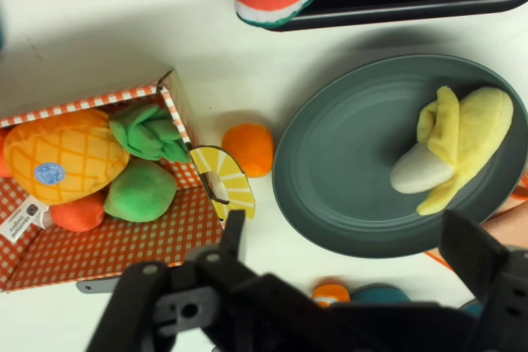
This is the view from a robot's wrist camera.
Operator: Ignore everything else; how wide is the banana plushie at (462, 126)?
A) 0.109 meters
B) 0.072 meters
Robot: B
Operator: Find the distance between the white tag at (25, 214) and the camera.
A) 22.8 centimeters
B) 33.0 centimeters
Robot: B
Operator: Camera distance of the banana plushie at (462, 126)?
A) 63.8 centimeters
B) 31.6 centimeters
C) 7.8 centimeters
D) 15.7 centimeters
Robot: B
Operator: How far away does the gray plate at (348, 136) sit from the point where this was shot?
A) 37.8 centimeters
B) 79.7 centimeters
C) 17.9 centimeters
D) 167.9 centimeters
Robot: A
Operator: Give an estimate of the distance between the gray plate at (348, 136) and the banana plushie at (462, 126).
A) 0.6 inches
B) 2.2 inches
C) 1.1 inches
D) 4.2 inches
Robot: D
